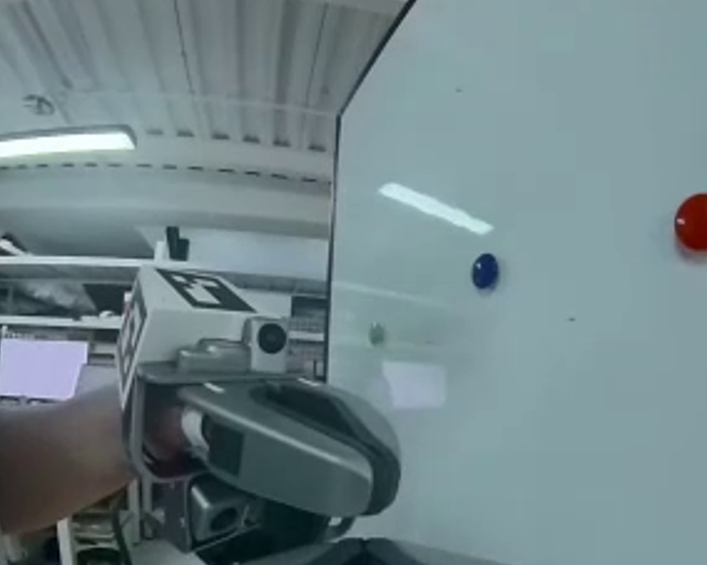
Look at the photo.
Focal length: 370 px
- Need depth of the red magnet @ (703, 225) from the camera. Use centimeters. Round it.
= 15
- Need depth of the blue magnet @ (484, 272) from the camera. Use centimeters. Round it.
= 30
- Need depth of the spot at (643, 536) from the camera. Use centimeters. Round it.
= 14
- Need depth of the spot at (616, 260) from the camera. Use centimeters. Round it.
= 20
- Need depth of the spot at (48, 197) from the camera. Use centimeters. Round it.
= 268
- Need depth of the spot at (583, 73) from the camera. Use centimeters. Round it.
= 24
